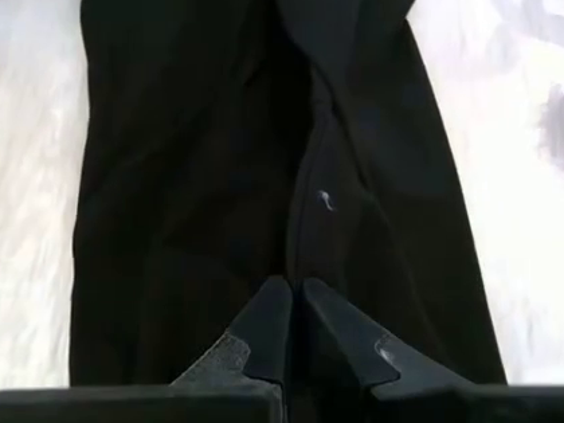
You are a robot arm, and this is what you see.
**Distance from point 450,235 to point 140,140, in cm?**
20.7 centimetres.

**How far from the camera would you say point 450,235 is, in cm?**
28.3 centimetres.

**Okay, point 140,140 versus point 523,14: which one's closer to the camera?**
Point 140,140.

